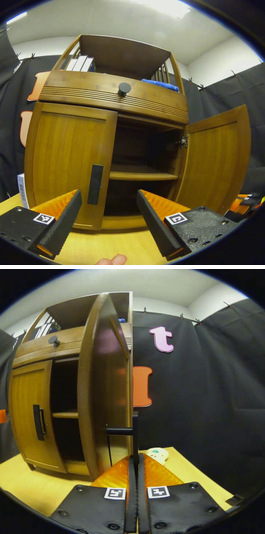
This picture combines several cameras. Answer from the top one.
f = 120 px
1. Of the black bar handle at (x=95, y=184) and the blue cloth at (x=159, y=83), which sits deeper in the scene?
the blue cloth
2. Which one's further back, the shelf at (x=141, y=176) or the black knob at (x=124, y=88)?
the shelf
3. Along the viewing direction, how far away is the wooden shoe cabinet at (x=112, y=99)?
0.34 metres
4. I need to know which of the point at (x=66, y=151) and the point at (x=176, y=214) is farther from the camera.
the point at (x=66, y=151)
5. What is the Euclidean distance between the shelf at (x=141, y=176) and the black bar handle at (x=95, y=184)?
0.17 metres
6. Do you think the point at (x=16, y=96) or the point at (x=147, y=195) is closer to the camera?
the point at (x=147, y=195)
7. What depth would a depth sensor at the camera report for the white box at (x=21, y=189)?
0.28 metres
